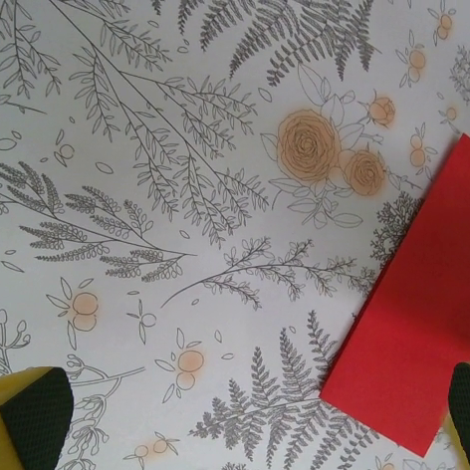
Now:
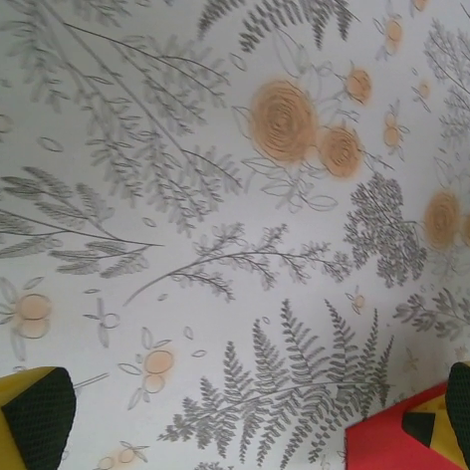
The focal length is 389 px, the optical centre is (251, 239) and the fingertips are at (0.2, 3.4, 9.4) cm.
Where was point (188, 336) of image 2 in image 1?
[218, 339]
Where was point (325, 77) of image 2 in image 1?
[348, 104]
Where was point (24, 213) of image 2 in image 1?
[81, 224]
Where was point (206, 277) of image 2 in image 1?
[235, 285]
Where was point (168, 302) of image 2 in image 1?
[200, 306]
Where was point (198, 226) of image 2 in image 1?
[228, 239]
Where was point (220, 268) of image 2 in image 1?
[248, 278]
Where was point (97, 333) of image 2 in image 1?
[137, 330]
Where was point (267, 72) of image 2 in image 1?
[292, 102]
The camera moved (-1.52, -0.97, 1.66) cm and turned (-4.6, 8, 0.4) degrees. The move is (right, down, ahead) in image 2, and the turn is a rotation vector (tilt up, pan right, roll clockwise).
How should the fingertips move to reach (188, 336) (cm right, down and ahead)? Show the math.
Same point in image 1: (218, 339)
Lens distortion: small
Corrected for the turn = (218, 339) rotated by (4.6, -8, -0.4) degrees = (164, 308)
Shift in y = 308 − 336 = -28 px
Pixels from centre = 308 − 239 = 69 px
Depth = (focal length × move down − pixels from centre × move ahead) ÷ shift = (389 × (-0.97) − 69 × 1.66) ÷ (-28) = (-377.33 − 114.54) ÷ (-28) = -491.87 ÷ (-28) = 17.6 cm
Right of the camera = (x − centre x) × depth ÷ focal length = (188 − 251) × 17.6 ÷ 389 = -2.9 cm
Down from the camera = (y − centre y) × depth ÷ focal length = (336 − 239) × 17.6 ÷ 389 = 4.4 cm
From the fingertips = (right, down, depth) − fingertips = (-2.9, 4.4, 17.6) − (0.2, 3.4, 9.4) = (-3.1, 1.0, 8.2) cm
Between the fingers? no
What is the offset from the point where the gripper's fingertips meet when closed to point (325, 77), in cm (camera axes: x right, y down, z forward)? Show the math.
Same point in image 1: (348, 104)
Lens distortion: small
Corrected for the turn = (348, 104) rotated by (4.6, -8, -0.4) degrees = (293, 71)
Shift in x = 293 − 325 = -32 px
Pixels from centre = 293 − 251 = 42 px
Depth = (focal length × move right − pixels from centre × move ahead) ÷ shift = (389 × (-1.52) − 42 × 1.66) ÷ (-32) = (-591.28 − 69.72) ÷ (-32) = -661 ÷ (-32) = 20.7 cm
Right of the camera = (x − centre x) × depth ÷ focal length = (325 − 251) × 20.7 ÷ 389 = 3.9 cm
Down from the camera = (y − centre y) × depth ÷ focal length = (77 − 239) × 20.7 ÷ 389 = -8.6 cm
From the fingertips = (right, down, depth) − fingertips = (3.9, -8.6, 20.7) − (0.2, 3.4, 9.4) = (3.7, -12.0, 11.3) cm
Between the fingers? no
